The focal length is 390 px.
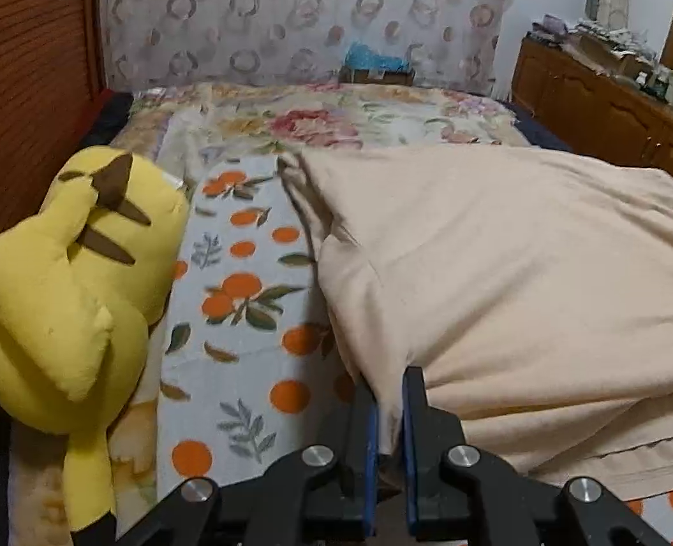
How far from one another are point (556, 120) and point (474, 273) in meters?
2.100

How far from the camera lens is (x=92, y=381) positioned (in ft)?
1.051

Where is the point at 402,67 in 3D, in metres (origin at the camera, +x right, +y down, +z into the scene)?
(0.309, -1.063, 1.811)

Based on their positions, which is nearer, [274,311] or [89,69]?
[274,311]

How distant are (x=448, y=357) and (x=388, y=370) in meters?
0.047

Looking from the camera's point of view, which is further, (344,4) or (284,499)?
(344,4)

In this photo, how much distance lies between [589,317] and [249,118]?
1.143m

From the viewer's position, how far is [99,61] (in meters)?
0.898

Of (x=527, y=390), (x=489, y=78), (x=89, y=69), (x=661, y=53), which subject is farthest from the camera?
(x=489, y=78)

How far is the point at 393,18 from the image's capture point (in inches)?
69.09

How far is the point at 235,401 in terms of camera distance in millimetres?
196

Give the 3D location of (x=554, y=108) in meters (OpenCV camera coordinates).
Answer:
(1.155, -0.916, 1.767)

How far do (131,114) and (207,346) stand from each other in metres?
1.085

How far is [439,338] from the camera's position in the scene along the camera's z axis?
0.152m

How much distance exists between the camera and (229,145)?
97.8 centimetres

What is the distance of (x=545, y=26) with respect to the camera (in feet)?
5.559

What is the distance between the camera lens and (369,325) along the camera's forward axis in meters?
0.136

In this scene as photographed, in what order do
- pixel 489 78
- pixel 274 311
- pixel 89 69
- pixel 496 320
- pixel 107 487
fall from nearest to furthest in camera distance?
pixel 496 320 → pixel 274 311 → pixel 107 487 → pixel 89 69 → pixel 489 78

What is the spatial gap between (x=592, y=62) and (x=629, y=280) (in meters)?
1.929

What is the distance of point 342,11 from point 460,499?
215.1cm

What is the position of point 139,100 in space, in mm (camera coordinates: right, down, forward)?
(-663, -554, 1081)

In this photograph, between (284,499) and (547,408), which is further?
(547,408)

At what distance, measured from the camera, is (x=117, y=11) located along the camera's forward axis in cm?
144.3
